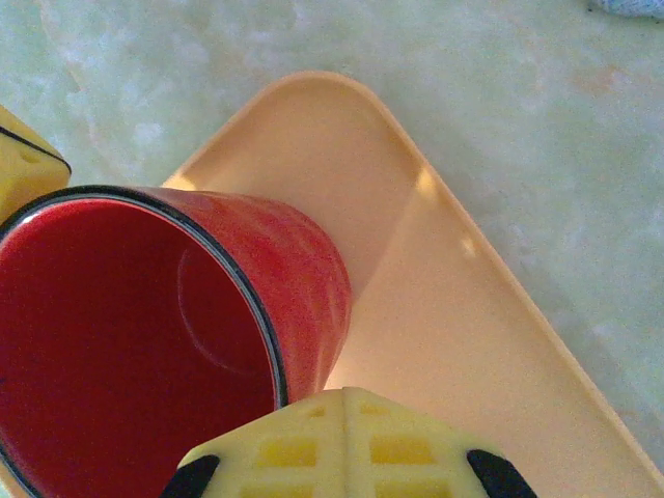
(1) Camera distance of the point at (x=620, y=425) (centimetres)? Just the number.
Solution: 13.8
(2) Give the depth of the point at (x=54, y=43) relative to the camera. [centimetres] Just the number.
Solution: 18.7
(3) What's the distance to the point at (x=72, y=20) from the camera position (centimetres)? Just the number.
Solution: 18.3
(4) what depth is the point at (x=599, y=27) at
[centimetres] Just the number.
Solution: 13.3
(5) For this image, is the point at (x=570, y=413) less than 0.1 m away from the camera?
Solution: no
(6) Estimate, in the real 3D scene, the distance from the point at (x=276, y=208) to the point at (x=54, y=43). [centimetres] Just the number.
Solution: 14.3
